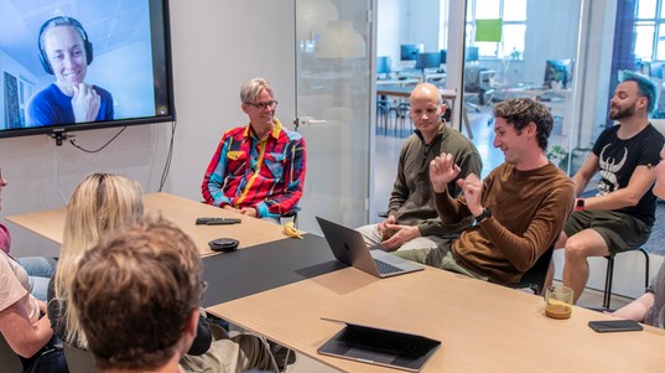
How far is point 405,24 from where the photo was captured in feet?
54.5

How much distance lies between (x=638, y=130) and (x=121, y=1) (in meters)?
3.12

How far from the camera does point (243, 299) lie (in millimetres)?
2257

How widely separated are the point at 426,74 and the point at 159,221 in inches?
458

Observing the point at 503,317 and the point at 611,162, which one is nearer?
the point at 503,317

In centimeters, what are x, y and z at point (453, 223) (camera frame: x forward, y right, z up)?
(318, 57, -18)

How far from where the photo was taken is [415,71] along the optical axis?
13751mm

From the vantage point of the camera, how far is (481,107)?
5193 millimetres

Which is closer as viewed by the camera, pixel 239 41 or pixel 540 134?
pixel 540 134

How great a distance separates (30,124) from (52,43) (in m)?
0.49

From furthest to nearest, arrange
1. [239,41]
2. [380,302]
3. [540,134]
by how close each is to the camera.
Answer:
[239,41] → [540,134] → [380,302]

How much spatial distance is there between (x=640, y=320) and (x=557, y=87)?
2.66m

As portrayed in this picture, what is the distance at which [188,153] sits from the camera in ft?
15.0

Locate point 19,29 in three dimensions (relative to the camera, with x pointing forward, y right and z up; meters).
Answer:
(3.62, -1.75, 0.88)

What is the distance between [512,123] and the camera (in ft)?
9.10

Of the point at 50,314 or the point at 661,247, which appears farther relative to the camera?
the point at 661,247

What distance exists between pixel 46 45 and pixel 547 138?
278cm

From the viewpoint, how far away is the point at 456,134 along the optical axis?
11.7ft

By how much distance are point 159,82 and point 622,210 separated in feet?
9.53

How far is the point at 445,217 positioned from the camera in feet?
10.3

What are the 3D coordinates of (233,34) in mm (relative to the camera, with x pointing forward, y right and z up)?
(4703, -708, 1087)

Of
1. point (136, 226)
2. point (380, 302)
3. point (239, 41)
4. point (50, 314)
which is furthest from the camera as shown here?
point (239, 41)

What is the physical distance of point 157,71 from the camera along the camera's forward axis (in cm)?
425
